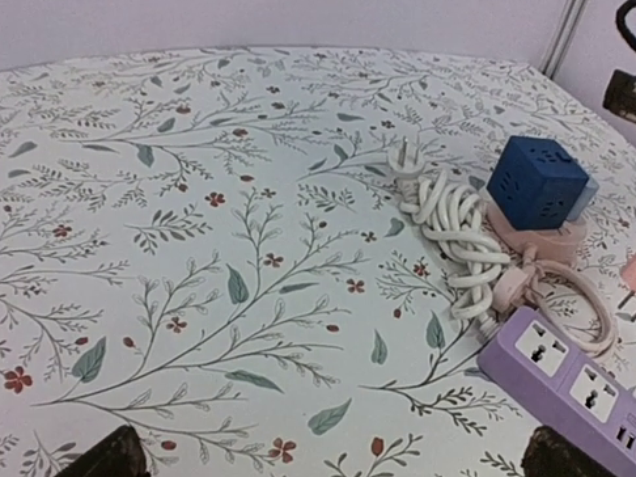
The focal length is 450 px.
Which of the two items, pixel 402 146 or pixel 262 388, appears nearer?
pixel 262 388

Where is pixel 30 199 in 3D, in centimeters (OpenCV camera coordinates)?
(-24.3, -3.1, 32.4)

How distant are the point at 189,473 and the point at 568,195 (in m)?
0.342

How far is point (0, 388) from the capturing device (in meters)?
0.213

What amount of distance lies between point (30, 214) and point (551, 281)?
0.448m

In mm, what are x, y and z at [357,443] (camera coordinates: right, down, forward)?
(22, 117, 236)

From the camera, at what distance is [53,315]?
0.845 feet

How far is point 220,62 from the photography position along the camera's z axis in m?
0.549

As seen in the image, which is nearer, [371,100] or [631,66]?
[371,100]

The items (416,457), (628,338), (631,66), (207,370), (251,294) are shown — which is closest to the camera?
(416,457)

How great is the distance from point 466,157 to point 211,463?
0.406 meters

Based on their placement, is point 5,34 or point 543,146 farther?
point 5,34

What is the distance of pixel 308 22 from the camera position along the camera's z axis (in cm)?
61.0

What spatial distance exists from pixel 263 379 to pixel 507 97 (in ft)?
1.954

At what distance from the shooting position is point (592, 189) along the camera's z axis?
1.147 ft

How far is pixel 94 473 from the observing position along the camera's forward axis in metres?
0.072

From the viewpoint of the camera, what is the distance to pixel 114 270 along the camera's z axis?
0.961 feet

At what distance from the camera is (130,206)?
339 mm

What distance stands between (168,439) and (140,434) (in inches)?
0.62

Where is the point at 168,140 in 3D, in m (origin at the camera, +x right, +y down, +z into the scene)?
(-0.145, -0.094, 0.410)

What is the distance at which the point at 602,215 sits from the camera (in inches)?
17.84

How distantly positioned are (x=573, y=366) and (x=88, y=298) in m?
0.329

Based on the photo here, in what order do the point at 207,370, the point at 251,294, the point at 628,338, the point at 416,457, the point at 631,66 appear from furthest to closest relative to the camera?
1. the point at 631,66
2. the point at 628,338
3. the point at 251,294
4. the point at 207,370
5. the point at 416,457
